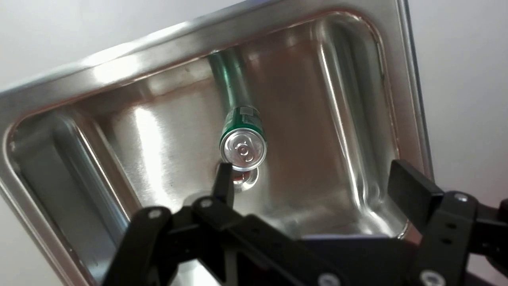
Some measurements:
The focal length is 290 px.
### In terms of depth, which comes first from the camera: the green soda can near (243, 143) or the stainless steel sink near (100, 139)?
The green soda can.

